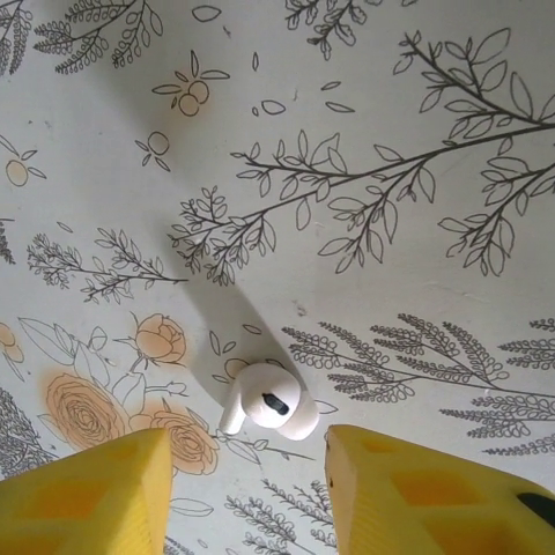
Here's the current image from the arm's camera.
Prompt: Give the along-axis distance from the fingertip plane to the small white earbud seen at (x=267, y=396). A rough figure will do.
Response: approximately 1 in

